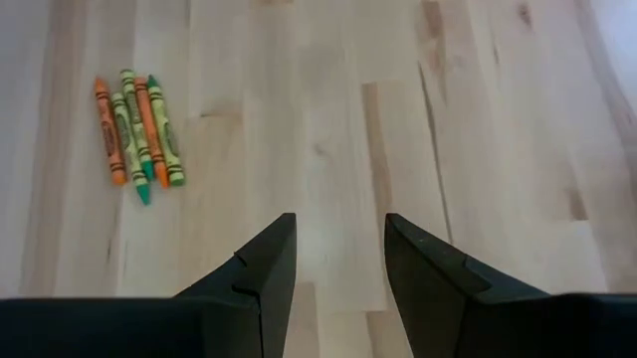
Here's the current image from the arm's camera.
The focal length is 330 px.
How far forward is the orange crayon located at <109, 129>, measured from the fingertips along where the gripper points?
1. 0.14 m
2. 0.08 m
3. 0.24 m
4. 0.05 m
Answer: 1. 0.14 m
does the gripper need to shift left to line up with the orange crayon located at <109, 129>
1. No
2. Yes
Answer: 2. Yes
